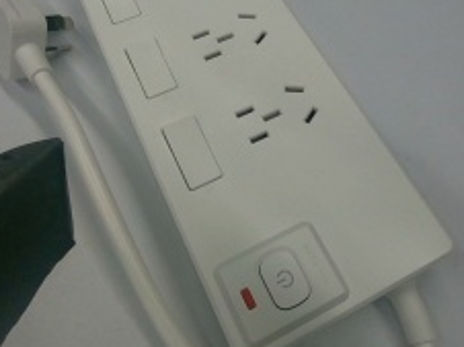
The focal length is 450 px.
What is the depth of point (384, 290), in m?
0.150
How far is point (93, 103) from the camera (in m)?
0.211
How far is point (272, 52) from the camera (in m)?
0.196
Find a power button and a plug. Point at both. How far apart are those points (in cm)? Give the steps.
Power button: at (282, 274), depth ≈ 14.9 cm
Plug: at (15, 25), depth ≈ 18.8 cm
Difference in the image plane ≈ 14.3 cm
Depth difference = 18.8 - 14.9 = 3.9 cm
Straight-line distance = √(difference in the image plane² + depth difference²) = √(14.3² + 3.9²) = 14.8 cm
